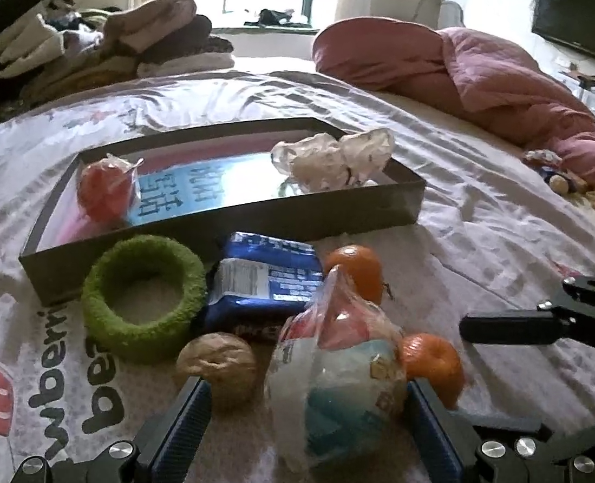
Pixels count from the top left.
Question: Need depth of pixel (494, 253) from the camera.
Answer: Roughly 232 millimetres.

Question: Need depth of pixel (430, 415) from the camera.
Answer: Roughly 84 millimetres.

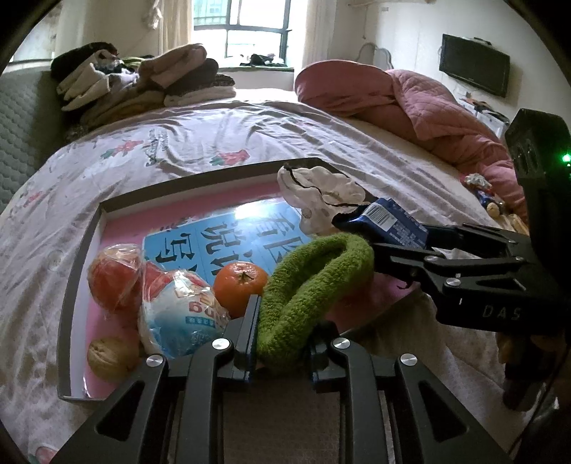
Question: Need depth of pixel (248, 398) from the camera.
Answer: Roughly 107 millimetres.

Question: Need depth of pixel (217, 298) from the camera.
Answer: Roughly 126 millimetres.

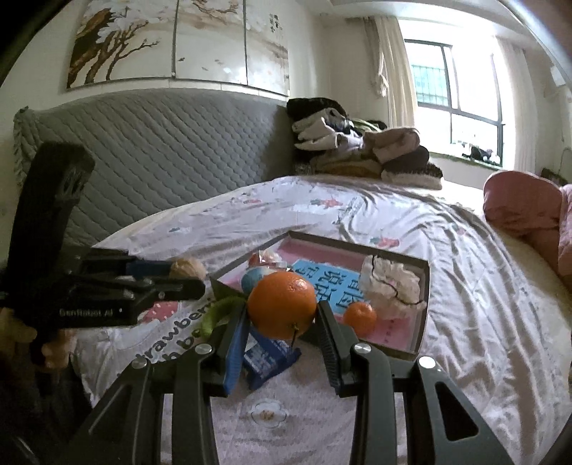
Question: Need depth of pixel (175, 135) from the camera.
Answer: Roughly 765 millimetres.

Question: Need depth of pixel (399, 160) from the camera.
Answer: Roughly 1057 millimetres.

